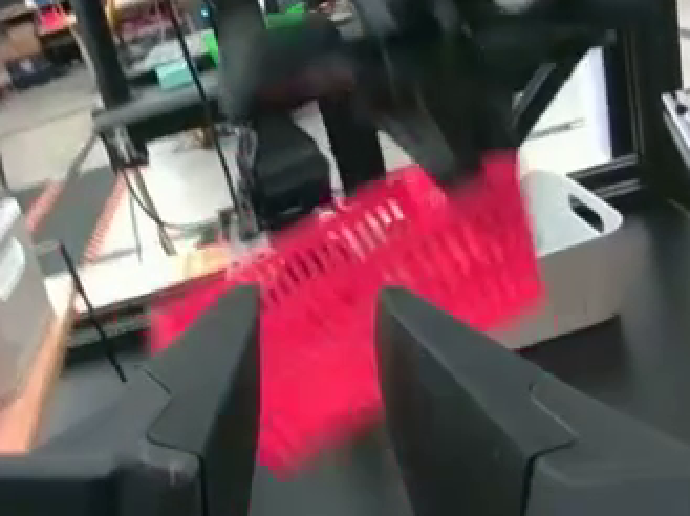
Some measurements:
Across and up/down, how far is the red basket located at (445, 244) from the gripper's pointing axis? Right: 2.6 inches and down: 2.3 inches.
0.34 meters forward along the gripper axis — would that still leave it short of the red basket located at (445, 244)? No.
